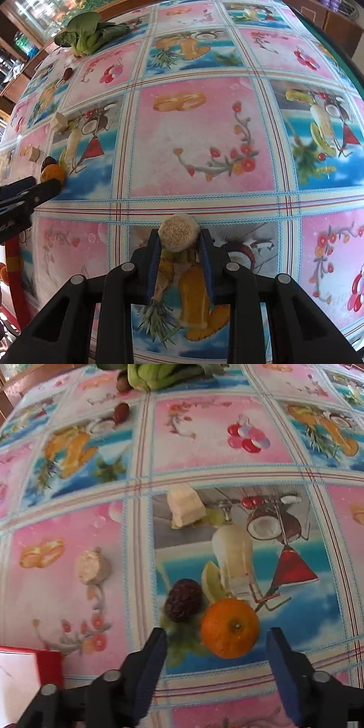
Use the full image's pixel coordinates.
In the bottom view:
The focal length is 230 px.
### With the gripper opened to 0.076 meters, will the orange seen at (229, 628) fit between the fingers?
Yes.

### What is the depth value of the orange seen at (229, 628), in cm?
11.0 centimeters from the camera.

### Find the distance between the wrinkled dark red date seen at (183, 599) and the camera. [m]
It's 0.127 meters away.

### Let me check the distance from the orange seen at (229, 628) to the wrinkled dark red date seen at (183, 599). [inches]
Around 1.3 inches, point to point.

